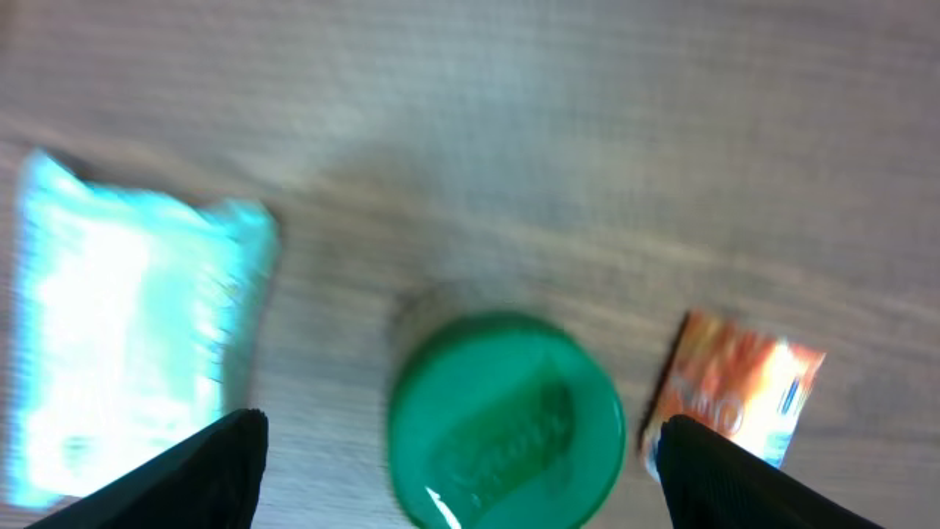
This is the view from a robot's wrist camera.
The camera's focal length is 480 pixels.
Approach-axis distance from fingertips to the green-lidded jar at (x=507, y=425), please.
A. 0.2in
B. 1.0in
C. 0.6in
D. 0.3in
B
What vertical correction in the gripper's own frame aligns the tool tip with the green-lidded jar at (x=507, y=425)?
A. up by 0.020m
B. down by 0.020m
B
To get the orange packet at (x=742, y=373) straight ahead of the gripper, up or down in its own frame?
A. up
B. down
B
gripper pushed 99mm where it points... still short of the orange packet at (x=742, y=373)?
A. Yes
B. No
B
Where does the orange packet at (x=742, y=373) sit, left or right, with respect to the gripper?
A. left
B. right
B
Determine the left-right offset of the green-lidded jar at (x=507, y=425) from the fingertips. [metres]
right by 0.011m
